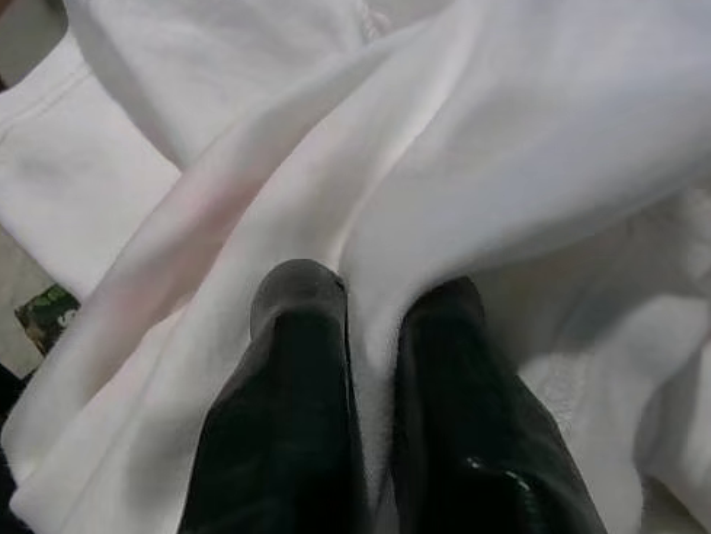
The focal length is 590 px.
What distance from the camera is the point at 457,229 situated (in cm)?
8.1

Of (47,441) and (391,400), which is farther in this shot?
(47,441)

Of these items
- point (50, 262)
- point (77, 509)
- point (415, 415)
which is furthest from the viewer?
point (50, 262)

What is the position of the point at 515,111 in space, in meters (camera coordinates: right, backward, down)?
(0.027, -0.103, -0.027)

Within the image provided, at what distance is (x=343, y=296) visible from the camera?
3.11 inches

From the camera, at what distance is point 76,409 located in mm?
114

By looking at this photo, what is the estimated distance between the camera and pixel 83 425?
10.9 centimetres

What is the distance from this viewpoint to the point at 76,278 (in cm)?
13.8

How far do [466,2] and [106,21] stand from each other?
0.294 ft

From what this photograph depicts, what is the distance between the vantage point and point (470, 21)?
0.386ft

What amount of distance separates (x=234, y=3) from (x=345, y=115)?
5.9 cm

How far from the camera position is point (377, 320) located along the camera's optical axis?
0.074 meters

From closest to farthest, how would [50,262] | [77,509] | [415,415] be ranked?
1. [415,415]
2. [77,509]
3. [50,262]

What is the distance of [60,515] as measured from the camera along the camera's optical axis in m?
0.103

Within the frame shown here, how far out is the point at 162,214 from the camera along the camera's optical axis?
0.375ft

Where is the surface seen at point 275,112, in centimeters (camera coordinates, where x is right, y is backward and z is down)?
(-1.6, -11.6, -3.1)

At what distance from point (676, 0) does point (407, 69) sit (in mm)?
53

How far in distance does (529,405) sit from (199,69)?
115 mm

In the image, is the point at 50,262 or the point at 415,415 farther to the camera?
the point at 50,262

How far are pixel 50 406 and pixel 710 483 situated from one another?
0.126 m

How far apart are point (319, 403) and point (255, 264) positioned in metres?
0.045

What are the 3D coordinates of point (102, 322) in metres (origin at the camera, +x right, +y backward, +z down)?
(-0.050, -0.113, 0.011)
